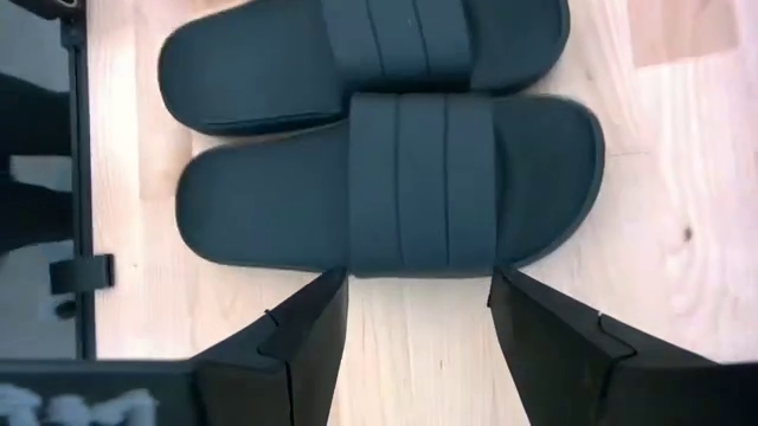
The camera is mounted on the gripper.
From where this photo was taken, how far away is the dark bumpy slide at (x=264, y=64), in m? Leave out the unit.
0.232
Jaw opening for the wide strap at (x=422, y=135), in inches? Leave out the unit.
2.6
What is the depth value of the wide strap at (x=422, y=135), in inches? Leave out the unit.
6.9
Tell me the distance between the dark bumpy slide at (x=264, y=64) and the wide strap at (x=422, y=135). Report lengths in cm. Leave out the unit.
12.0
